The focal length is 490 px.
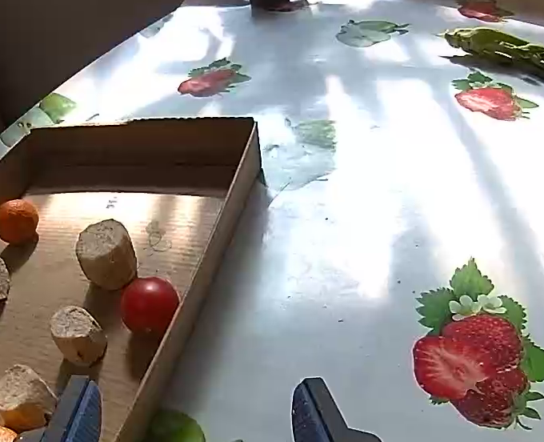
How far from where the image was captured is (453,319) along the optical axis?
224mm

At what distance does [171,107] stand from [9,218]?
0.194 metres

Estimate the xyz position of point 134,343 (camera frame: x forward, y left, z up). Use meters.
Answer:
(0.233, 0.068, -0.061)

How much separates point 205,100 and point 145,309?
0.261m

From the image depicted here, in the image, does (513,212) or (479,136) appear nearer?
(513,212)

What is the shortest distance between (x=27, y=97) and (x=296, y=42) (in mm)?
1697

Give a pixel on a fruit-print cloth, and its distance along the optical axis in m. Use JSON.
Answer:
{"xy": [359, 220], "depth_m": 0.285}

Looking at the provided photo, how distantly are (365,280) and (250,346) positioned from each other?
0.069 meters

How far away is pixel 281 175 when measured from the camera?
1.081 ft

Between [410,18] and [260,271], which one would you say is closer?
[260,271]

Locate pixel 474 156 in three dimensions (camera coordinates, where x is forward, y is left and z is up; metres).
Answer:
(0.318, -0.140, 0.045)

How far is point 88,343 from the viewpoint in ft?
0.712

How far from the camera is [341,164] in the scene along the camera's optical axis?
1.079ft

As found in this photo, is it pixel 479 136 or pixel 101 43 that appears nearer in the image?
pixel 479 136

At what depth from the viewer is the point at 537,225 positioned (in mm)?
263

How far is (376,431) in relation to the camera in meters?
0.187

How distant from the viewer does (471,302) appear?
0.230m

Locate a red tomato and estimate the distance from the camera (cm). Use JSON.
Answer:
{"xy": [147, 306], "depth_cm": 22.3}

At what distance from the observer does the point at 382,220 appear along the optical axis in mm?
282

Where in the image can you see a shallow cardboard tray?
[201, 261]
